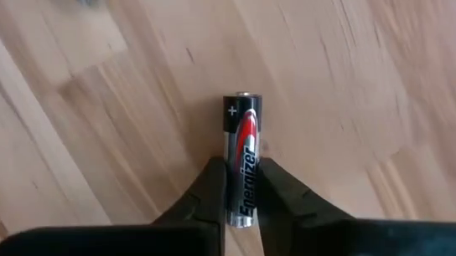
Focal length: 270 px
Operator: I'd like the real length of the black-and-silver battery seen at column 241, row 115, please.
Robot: approx. 0.047 meters
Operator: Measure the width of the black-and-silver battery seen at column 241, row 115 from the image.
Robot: approx. 0.011 meters
